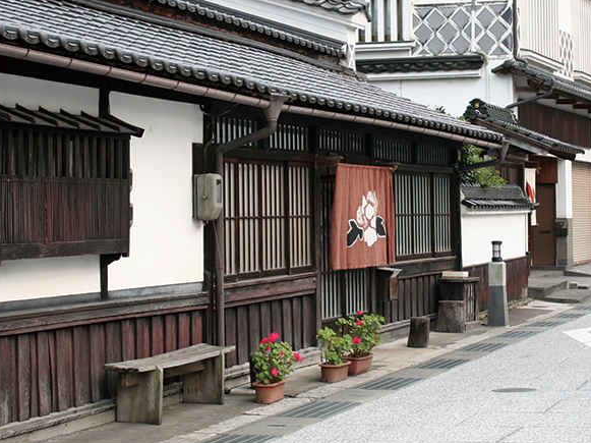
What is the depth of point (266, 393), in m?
11.13
